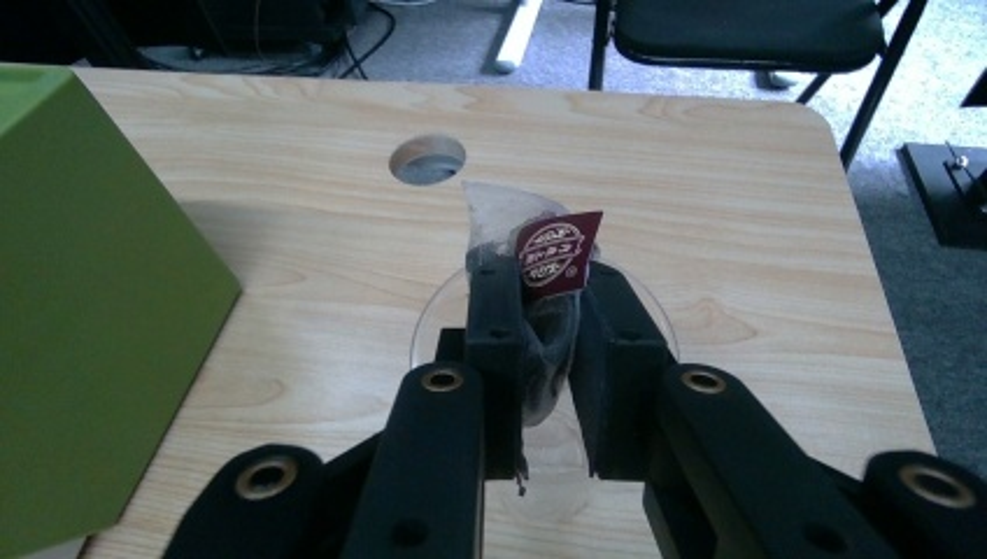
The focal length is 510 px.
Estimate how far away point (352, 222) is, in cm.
29.7
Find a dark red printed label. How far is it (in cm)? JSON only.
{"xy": [552, 250], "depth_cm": 9.6}
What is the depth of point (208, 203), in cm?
31.6
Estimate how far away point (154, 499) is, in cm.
20.8
